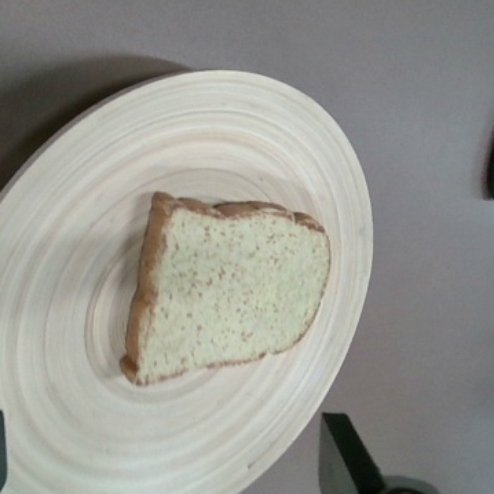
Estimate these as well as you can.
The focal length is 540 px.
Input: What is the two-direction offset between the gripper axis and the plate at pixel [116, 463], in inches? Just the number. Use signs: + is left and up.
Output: (+1.6, -3.8)
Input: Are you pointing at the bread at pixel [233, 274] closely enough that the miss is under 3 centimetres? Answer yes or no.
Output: No.
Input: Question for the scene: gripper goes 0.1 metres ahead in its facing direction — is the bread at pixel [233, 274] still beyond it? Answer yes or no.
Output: Yes.
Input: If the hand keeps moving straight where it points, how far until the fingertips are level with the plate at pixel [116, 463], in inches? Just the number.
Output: 6.8
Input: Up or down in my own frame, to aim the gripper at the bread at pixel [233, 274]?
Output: up
